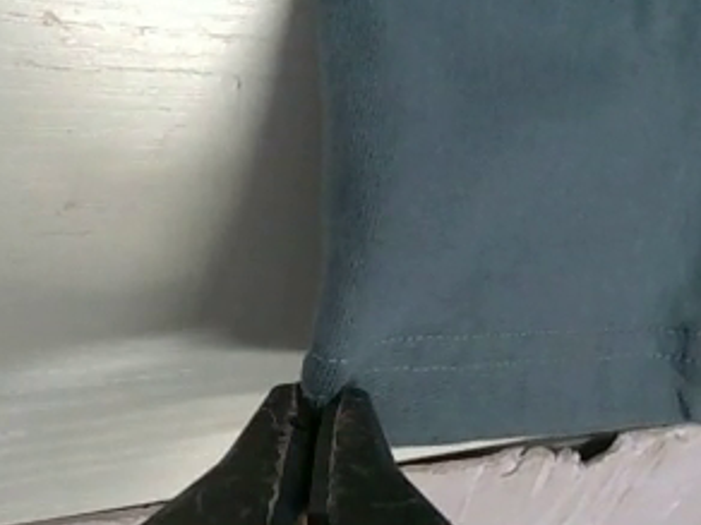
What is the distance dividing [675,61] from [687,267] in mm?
51

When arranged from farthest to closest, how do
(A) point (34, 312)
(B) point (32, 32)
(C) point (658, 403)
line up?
(C) point (658, 403) → (A) point (34, 312) → (B) point (32, 32)

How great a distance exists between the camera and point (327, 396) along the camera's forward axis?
0.458 ft

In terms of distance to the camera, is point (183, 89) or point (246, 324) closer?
point (183, 89)

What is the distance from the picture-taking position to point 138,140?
5.52 inches

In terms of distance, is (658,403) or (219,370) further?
(658,403)

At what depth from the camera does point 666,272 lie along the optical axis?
0.21 metres

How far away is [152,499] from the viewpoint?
18.4 centimetres

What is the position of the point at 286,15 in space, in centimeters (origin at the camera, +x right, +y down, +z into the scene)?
(-0.9, -3.6, 14.1)

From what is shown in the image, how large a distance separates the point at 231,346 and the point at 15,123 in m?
0.06

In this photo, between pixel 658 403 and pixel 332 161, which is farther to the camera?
pixel 658 403

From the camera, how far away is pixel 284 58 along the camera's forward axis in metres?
0.14

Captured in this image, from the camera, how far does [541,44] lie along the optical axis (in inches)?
6.30

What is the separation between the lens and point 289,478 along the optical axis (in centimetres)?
10.3

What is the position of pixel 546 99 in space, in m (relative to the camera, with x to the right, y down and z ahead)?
(0.034, -0.028, 0.166)

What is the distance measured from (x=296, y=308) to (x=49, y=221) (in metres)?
0.05

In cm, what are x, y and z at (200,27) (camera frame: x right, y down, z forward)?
(-2.1, -3.3, 13.5)

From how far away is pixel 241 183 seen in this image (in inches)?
6.05

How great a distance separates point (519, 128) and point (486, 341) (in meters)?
0.04

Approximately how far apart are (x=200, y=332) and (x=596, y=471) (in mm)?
141

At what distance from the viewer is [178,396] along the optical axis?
173mm

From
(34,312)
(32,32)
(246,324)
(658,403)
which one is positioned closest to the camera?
(32,32)

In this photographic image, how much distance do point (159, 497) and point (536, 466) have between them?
104mm
